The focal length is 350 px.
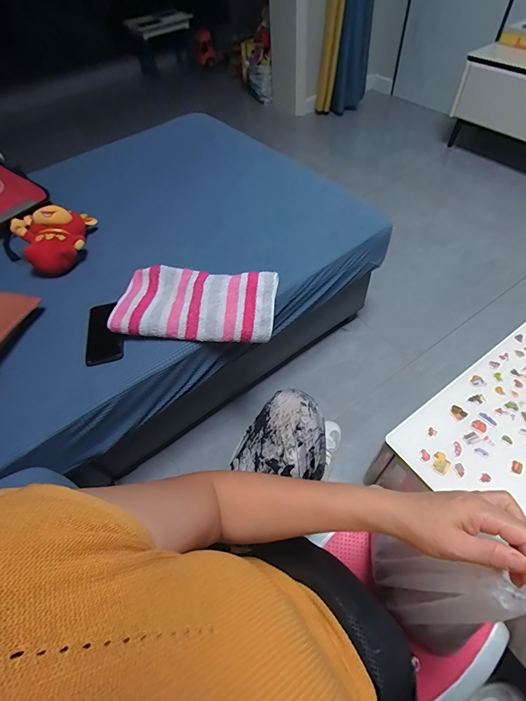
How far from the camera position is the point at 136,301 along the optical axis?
75.4 cm

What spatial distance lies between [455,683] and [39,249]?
113.6cm

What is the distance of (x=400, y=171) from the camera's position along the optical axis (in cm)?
187.8

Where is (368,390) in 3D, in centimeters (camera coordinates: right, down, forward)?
(33.4, 12.6, 110.4)

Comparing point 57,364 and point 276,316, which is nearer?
point 57,364

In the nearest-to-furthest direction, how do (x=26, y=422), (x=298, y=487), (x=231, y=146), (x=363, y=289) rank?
(x=298, y=487)
(x=26, y=422)
(x=363, y=289)
(x=231, y=146)

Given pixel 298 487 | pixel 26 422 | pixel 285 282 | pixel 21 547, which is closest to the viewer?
pixel 21 547

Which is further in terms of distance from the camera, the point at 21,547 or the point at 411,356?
the point at 411,356

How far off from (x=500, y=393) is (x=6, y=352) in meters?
0.949

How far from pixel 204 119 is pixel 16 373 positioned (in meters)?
1.046

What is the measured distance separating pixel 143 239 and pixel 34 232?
30.4 centimetres

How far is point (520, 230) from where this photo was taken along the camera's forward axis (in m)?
1.527

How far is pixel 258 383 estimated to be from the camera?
114.2 cm

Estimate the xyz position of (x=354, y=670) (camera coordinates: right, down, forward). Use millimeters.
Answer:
(91, 320, 347)

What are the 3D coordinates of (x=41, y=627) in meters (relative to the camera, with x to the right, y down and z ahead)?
(-0.110, 0.137, 0.172)

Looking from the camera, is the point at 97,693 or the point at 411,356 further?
the point at 411,356

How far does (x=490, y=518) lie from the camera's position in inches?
11.81

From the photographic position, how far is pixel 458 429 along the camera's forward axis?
0.581 meters

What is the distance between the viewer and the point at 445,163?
191.9cm

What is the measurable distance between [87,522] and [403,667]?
0.380 m

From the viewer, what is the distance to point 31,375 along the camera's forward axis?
0.690 meters

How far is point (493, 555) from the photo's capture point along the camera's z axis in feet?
0.966

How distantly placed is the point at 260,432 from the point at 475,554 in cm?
32.9
